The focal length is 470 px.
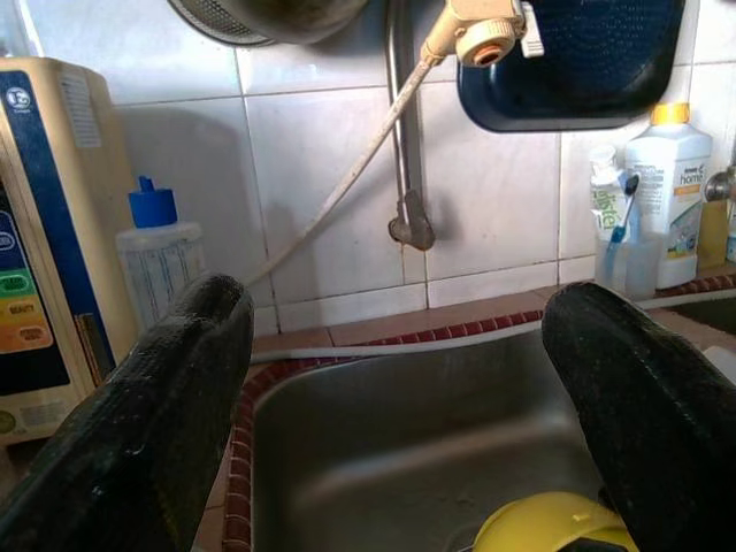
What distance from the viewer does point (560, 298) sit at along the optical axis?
9.8 cm

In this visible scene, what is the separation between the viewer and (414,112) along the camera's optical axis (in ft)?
1.754

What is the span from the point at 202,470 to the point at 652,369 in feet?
0.236

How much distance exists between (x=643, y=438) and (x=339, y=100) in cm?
50.7

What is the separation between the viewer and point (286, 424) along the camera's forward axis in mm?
468

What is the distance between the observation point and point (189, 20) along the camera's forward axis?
45.5 centimetres

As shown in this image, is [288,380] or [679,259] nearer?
[288,380]

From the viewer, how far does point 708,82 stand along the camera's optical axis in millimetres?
602

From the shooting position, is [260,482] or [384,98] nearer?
[260,482]

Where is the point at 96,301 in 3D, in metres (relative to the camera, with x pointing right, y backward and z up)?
(-0.199, -0.334, -0.016)

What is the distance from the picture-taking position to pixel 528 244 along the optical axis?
2.042ft

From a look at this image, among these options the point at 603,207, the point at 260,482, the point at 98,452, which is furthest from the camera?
the point at 603,207

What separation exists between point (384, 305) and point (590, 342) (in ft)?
1.670

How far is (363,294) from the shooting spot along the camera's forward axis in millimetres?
583

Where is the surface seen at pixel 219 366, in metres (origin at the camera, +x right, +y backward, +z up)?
(-0.026, -0.079, -0.015)

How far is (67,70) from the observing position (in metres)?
0.312

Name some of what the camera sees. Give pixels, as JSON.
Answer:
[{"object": "bowl", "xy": [551, 529]}]

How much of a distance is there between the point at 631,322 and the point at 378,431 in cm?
47.8
